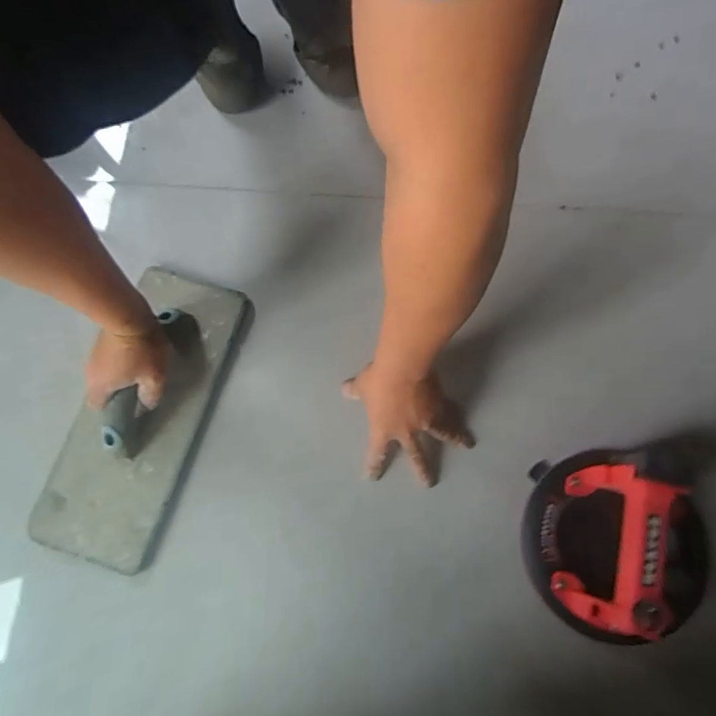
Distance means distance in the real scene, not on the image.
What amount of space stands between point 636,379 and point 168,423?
0.578m

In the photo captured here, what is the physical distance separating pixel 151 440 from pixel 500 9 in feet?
1.750

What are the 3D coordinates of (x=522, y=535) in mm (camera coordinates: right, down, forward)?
(185, 200, 534)

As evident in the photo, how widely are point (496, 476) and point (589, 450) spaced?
0.113 meters

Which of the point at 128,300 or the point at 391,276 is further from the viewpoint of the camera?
the point at 128,300

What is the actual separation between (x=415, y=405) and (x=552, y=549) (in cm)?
22.7

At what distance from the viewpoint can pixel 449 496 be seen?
1.786ft

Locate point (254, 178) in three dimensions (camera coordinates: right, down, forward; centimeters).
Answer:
(-14.6, -25.3, 66.7)

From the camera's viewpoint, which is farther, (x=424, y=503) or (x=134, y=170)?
(x=134, y=170)

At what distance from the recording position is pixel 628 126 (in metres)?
0.704

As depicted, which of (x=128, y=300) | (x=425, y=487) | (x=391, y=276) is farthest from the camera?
(x=425, y=487)

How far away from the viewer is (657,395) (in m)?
0.592

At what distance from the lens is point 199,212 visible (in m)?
0.648

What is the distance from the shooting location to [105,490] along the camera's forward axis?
0.553 m

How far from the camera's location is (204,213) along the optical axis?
25.53 inches

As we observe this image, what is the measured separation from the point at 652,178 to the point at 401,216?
0.599 metres

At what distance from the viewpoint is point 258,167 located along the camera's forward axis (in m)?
0.669

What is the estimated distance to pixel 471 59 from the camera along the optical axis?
0.204 m

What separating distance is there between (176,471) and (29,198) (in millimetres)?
332

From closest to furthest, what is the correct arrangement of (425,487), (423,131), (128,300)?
1. (423,131)
2. (128,300)
3. (425,487)

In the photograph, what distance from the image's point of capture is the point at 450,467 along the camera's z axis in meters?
0.554

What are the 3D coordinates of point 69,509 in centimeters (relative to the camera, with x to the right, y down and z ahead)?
(-32.8, 17.3, 54.0)

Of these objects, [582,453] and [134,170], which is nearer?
[582,453]
